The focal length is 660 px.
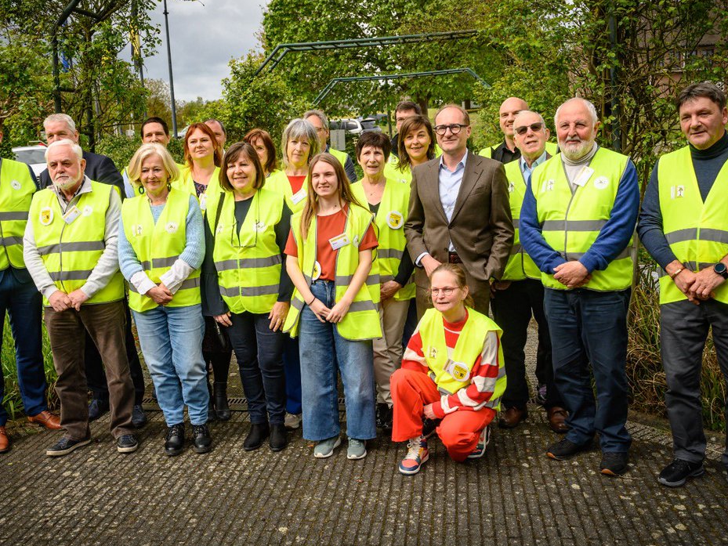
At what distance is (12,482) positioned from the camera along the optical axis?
4.03 m

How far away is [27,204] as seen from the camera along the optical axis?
184 inches

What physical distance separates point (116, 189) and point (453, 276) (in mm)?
2449

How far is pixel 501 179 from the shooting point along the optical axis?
432 centimetres

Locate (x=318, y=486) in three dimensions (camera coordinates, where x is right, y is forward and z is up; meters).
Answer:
(-0.27, 3.84, -1.24)

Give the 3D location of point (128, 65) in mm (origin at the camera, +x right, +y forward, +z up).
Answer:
(-2851, 7823, 2518)

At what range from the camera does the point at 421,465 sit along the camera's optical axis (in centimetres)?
405

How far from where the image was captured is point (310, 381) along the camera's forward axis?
429 cm

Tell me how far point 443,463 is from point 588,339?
1151mm

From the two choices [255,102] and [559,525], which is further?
[255,102]

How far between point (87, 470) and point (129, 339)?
1.08 metres

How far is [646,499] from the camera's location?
11.7 ft

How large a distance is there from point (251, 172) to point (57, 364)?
1.87 m

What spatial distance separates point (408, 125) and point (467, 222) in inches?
40.7

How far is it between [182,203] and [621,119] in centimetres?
371

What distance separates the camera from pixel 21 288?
4.64 meters

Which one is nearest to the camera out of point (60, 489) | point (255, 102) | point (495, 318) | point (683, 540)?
point (683, 540)

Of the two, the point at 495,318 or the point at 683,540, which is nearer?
the point at 683,540

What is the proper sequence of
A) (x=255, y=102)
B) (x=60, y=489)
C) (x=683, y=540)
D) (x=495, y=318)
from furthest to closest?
(x=255, y=102)
(x=495, y=318)
(x=60, y=489)
(x=683, y=540)

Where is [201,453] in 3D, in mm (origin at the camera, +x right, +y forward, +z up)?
(-1079, 4337, -1196)

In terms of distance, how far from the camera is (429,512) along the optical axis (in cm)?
352

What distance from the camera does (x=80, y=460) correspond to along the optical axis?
14.1ft
